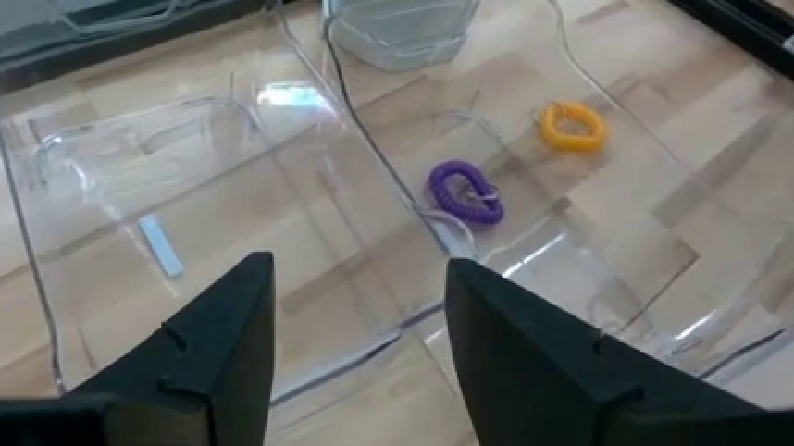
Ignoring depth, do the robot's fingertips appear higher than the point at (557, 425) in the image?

Yes.

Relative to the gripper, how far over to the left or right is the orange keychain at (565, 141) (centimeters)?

Probably 17.9 centimeters right.

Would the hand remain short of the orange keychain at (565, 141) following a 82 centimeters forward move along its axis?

no

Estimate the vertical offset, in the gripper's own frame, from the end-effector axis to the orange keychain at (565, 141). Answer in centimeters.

It's 7.3 centimeters down.

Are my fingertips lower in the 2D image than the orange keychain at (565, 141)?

Yes.

